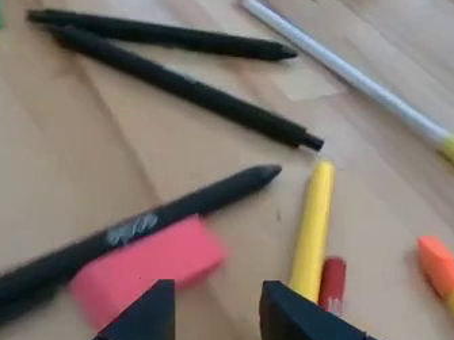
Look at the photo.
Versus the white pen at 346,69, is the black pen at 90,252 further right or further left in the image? Left.
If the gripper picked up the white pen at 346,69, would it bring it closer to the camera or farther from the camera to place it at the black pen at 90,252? Closer.
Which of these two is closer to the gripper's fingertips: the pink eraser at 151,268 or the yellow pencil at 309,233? The pink eraser.
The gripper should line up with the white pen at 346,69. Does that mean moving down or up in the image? Up.
